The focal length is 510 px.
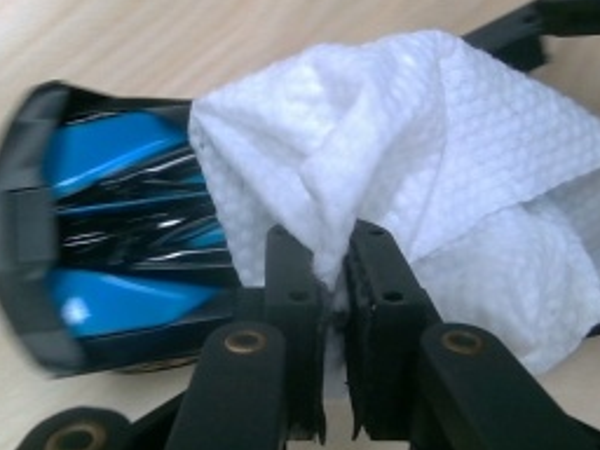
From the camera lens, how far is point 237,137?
0.323 ft

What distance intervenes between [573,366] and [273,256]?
11.0cm

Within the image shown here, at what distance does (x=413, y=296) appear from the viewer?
0.075 metres

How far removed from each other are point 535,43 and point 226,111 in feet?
0.315

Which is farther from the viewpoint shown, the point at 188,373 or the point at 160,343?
the point at 188,373

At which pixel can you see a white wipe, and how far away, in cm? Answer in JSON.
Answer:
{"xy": [434, 169], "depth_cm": 10.1}

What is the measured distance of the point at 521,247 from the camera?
0.099 meters

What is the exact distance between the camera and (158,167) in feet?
0.389

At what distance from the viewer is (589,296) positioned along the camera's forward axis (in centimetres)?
10.2

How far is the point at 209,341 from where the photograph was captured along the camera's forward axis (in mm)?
69

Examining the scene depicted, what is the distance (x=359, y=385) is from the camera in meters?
0.080

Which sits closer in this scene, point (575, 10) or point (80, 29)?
point (575, 10)

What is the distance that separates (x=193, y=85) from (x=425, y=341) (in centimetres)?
12.1

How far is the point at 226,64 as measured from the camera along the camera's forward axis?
166 millimetres

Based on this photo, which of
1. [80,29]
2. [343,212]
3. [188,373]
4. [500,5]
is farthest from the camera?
[500,5]

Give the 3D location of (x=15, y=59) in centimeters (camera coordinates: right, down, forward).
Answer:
(-8.9, -5.1, 15.4)

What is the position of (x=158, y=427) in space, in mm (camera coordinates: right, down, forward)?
(-18, 26, 64)

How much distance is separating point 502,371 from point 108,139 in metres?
0.098
